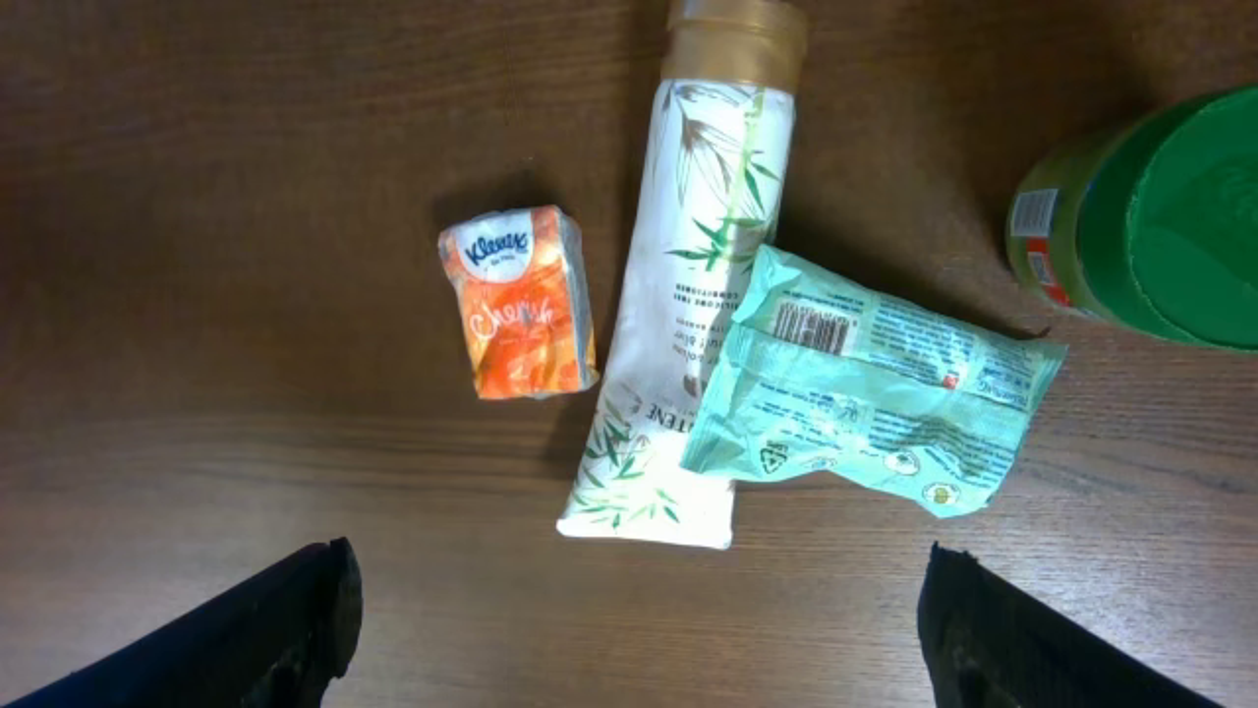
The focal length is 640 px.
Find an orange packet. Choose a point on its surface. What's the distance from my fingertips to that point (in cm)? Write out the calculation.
Where the fingertips would meet: pixel (622, 586), depth ≈ 9.5 cm
Orange packet: pixel (514, 264), depth ≈ 25.2 cm
Ahead = object depth - fingertip depth = 25.2 - 9.5 = 15.7 cm
Right of the fingertips ≈ -4.3 cm
Down from the fingertips ≈ -6.9 cm
Straight-line distance = sqrt(ahead^2 + right^2 + down^2) = sqrt(15.7^2 + (-4.3)^2 + (-6.9)^2) = 17.7 cm
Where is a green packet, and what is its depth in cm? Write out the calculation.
Pixel: (867, 390)
Opposite edges: (719, 355), (1015, 455)
Span in pixels = sqrt((1015 - 719)^2 + (455 - 355)^2) = 312 px
Actual span ≈ 11.3 cm
Distance = focal length * actual span / span in pixels = 640 * 11.3 / 312 = 23.2 cm
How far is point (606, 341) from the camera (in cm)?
27.8
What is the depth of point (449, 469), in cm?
30.6
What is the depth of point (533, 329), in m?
0.26
